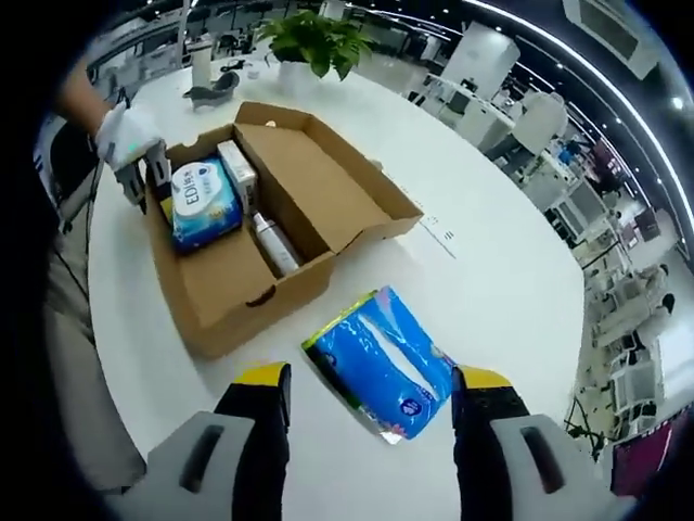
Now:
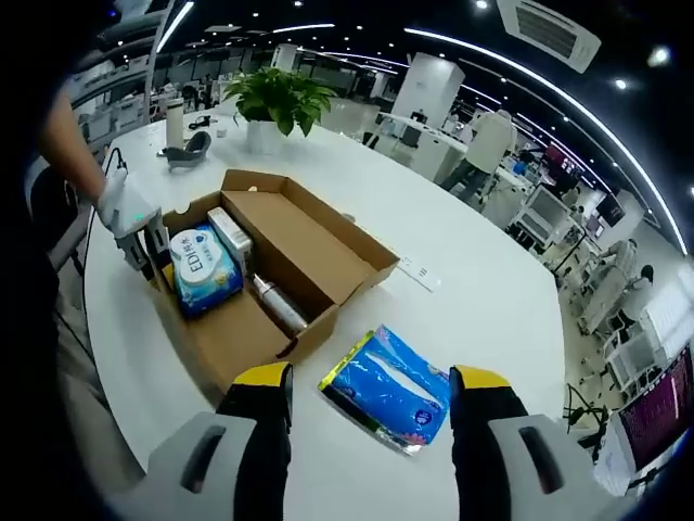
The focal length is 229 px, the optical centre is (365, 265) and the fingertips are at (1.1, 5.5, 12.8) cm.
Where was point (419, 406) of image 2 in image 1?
[409, 392]
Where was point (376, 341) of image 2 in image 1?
[375, 303]
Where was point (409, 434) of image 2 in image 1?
[390, 424]
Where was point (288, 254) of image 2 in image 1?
[291, 191]
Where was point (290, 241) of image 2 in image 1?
[297, 177]
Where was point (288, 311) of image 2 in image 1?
[284, 254]
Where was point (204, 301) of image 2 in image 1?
[196, 236]
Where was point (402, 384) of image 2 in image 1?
[394, 362]
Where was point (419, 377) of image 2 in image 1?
[417, 356]
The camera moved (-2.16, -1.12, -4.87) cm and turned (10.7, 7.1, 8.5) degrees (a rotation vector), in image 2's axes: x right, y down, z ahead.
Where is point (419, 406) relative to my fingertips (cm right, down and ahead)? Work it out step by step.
Match in image 1: (409, 392)
Lens distortion: too large to triangulate
Estimated depth ≈ 21.2 cm
Right of the camera ≈ 5.8 cm
Down from the camera ≈ 15.5 cm
From the fingertips = (right, down, depth) - fingertips = (5.8, 15.5, 21.2) - (1.1, 5.5, 12.8) = (4.7, 10.0, 8.4) cm
Is that point where the fingertips would close? no
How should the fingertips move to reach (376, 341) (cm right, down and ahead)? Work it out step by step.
Match in image 1: (375, 303)
Lens distortion: small
Without the rotation = (375, 303) rotated by (-10.7, -7.1, -8.5) degrees = (355, 349)
Disparity in x = 355 - 376 = -21 px
Pixels from centre = 355 - 365 = -10 px
Depth = (focal length × move right - pixels from centre × move ahead) / disparity = (229 × (-2.16) - (-10) × (-4.87)) / (-21) = (-494.64 - 48.7) / (-21) = -543.34 / (-21) = 25.9 cm
Right of the camera ≈ 1.3 cm
Down from the camera ≈ 9.0 cm
From the fingertips = (right, down, depth) - fingertips = (1.3, 9.0, 25.9) - (1.1, 5.5, 12.8) = (0.2, 3.5, 13.1) cm
Is that point where the fingertips would close? no
